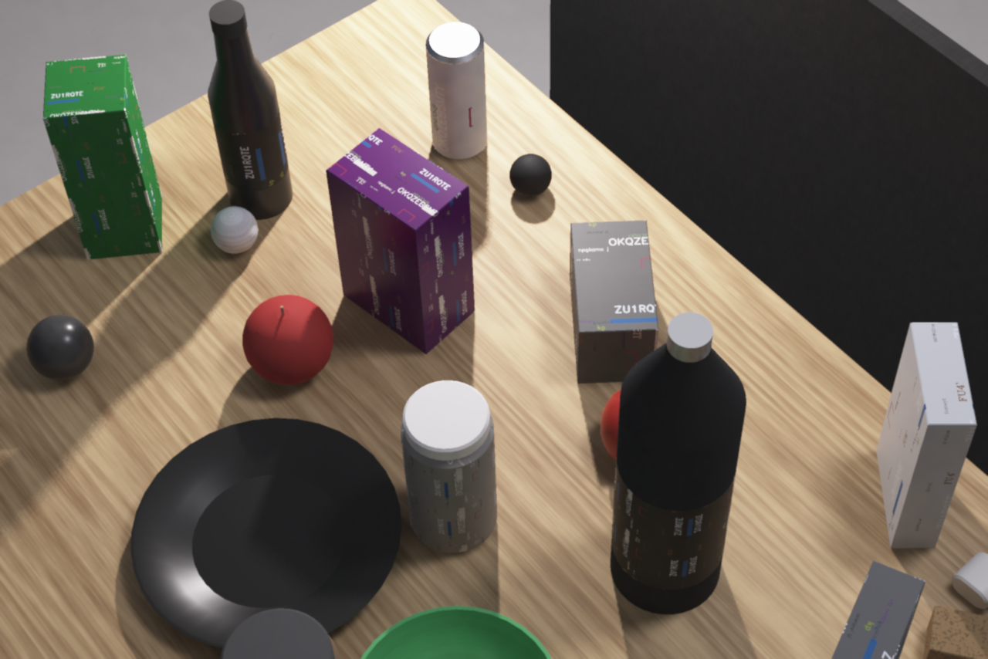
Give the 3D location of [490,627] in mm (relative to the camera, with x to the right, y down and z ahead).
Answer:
(-3, 226, 1359)

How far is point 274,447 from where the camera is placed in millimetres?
1499

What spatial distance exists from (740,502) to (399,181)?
15.11 inches

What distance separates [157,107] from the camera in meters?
2.706

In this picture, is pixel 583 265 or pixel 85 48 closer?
pixel 583 265

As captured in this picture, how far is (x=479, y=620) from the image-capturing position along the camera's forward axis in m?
1.358

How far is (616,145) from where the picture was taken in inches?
83.14

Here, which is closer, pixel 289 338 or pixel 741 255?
pixel 289 338

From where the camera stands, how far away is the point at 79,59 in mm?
1538

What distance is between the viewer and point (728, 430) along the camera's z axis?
4.034ft

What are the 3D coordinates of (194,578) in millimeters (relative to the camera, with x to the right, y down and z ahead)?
(-239, 199, 1432)

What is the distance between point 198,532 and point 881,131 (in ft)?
2.407

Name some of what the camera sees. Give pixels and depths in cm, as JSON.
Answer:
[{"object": "can", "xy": [457, 90], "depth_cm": 163.1}]

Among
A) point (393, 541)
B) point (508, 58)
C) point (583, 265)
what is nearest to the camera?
point (393, 541)

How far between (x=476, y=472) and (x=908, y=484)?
330mm

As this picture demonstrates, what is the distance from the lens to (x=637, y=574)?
1.375 meters

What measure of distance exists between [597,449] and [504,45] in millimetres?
1379

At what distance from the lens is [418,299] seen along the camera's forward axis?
1.511 meters
